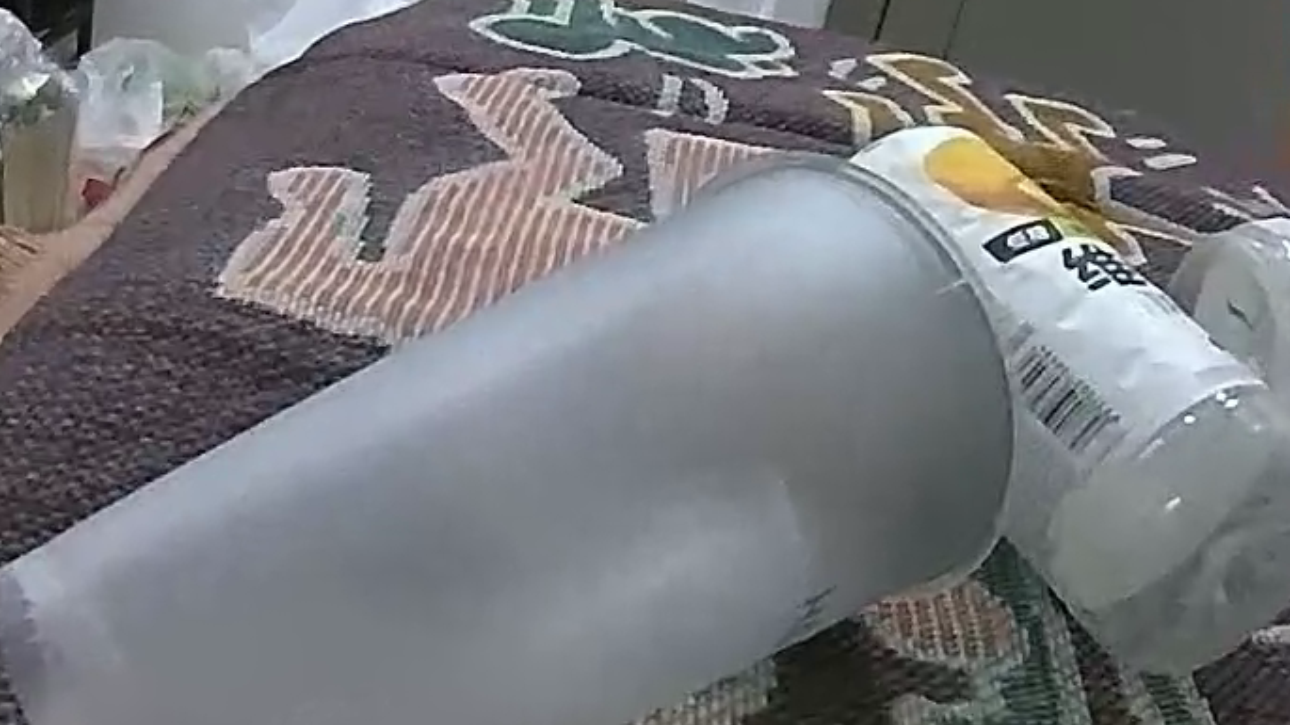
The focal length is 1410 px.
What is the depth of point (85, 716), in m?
0.152
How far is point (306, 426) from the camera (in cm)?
17.7
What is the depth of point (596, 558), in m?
0.194
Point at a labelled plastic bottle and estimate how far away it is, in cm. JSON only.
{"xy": [1172, 501], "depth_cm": 25.3}
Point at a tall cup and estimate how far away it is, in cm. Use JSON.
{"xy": [744, 426], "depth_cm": 20.5}
